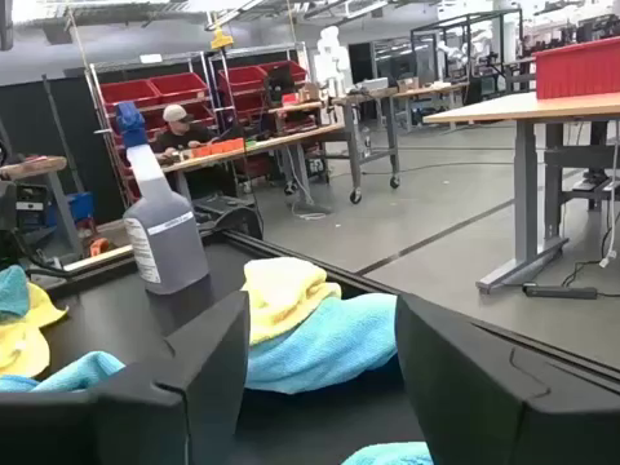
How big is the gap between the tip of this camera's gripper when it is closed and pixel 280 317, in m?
0.257

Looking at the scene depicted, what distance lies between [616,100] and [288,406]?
1956 mm

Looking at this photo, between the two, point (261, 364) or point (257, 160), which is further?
point (257, 160)

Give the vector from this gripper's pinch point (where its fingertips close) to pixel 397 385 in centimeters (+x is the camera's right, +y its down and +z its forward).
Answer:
(6.7, 10.7, 23.9)

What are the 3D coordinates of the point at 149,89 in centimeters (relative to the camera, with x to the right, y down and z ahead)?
(-177.9, -157.4, 451.2)

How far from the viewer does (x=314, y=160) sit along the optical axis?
5.037 m

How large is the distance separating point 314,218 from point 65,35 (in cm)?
371.7

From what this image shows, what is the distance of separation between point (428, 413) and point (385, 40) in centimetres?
617.9

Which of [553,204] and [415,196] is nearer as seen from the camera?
[553,204]

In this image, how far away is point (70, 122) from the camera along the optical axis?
4.132 meters

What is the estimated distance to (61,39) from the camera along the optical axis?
15.320ft

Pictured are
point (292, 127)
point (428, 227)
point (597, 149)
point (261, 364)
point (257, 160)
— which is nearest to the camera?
point (261, 364)

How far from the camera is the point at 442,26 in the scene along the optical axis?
214.15 inches

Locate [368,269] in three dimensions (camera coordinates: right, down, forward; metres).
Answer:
(0.364, 0.233, 2.651)

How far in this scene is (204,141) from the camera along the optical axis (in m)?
3.503

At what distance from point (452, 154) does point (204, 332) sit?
18.300ft

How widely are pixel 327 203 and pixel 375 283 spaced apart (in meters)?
3.746

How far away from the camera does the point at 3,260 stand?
0.583 m

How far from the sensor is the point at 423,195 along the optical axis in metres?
3.930

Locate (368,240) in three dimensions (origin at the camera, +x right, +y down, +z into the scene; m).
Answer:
(0.422, 0.063, 3.075)

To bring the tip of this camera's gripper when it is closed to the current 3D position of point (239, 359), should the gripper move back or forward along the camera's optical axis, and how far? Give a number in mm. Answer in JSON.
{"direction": "back", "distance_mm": 22}

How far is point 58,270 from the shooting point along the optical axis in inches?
26.53

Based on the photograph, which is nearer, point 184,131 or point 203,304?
point 203,304

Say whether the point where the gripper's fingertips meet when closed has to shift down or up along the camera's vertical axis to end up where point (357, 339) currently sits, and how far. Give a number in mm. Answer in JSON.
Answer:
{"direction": "down", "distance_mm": 69}

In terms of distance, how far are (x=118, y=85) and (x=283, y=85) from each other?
182.7 cm

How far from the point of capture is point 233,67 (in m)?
5.118

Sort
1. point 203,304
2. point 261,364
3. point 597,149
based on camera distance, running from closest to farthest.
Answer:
point 261,364
point 203,304
point 597,149
